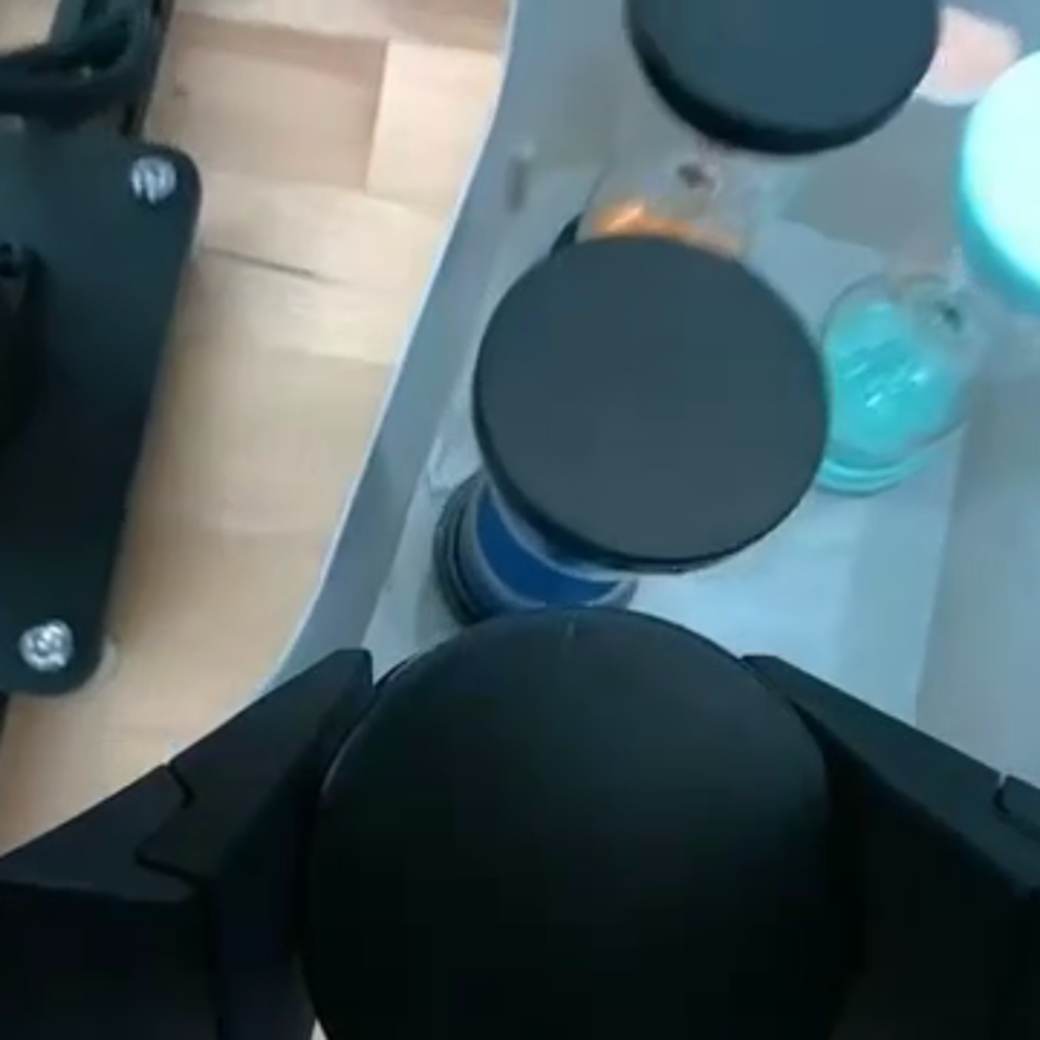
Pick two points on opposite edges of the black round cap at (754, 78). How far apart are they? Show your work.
Real size ~ 4.0 cm
Edges: (648, 78), (923, 78)
Apparent size = 923 - 648 = 275 px
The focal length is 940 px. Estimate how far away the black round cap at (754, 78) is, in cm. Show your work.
Distance from the camera = focal length * real size / apparent size = 940 * 4.0 / 275 = 13.7 cm
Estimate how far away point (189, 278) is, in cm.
23.3
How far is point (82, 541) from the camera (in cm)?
19.0
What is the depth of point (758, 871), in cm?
7.5
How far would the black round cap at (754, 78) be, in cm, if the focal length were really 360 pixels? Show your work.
Distance from the camera = focal length * real size / apparent size = 360 * 4.0 / 275 = 5.2 cm
